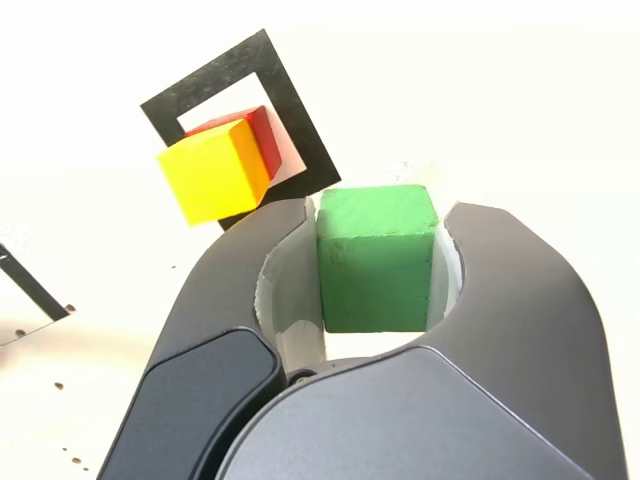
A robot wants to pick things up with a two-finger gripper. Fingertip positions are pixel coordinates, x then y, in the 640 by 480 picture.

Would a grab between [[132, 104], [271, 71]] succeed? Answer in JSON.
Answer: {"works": false, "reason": "misses"}

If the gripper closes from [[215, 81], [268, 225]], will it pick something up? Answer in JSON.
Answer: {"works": true}

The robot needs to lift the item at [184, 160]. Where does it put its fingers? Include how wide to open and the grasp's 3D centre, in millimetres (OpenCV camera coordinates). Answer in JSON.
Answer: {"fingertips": [[211, 87], [227, 232]], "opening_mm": 83, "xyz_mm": [-55, -42, 220]}

